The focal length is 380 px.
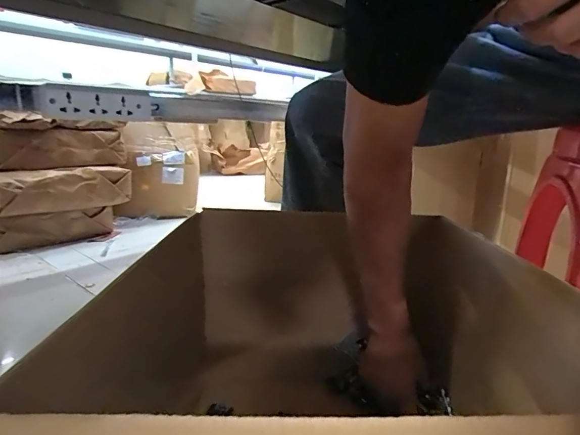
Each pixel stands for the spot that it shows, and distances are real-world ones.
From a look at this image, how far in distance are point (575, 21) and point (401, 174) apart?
19.1 centimetres

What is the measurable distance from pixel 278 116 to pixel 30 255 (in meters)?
1.071

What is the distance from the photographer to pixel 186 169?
74.09 inches

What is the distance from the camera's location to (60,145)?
4.891 ft

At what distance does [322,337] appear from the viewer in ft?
2.210

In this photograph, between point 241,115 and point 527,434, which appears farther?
point 241,115

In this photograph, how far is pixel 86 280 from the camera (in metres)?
1.211

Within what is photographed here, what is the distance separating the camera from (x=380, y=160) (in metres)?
0.373

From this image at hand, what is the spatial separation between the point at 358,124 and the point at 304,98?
268 millimetres

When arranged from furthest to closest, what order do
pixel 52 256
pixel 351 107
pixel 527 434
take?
1. pixel 52 256
2. pixel 351 107
3. pixel 527 434

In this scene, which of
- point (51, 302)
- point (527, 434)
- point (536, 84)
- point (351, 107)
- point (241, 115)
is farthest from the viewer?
point (51, 302)

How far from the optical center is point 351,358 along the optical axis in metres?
0.620

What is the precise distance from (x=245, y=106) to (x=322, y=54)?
0.760 metres

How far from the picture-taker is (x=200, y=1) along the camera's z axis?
1527 mm

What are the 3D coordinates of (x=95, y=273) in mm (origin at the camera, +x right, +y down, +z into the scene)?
(-640, 183, 1251)

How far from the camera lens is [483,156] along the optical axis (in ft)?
3.558

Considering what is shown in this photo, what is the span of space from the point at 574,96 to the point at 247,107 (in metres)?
0.679

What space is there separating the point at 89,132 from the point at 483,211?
147.2 cm

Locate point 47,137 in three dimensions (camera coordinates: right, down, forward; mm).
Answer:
(-895, -295, 1404)

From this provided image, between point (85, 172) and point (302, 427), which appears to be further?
point (85, 172)

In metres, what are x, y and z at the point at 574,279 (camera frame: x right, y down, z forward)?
(0.304, 0.067, 0.407)

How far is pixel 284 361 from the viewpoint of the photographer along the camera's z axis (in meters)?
0.653

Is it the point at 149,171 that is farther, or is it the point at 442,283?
the point at 149,171
